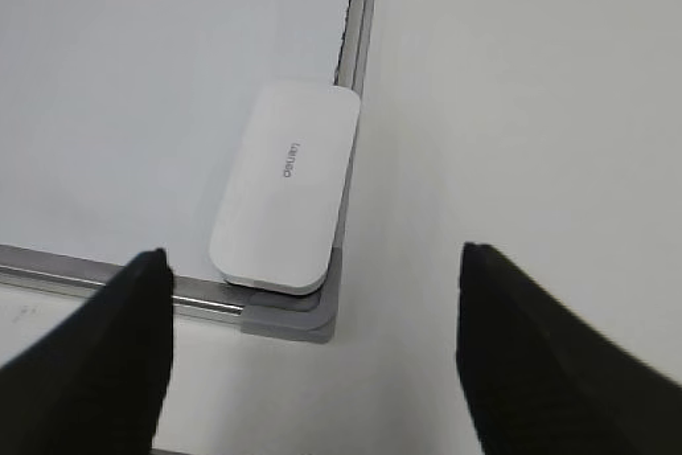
**What forward advance puts the fingertips level with the white eraser? Roughly is fine.**
Looks like 21 cm.

**Can you confirm the white eraser lies to the right of the end effector? Write 1 for yes and 0 for no.**
0

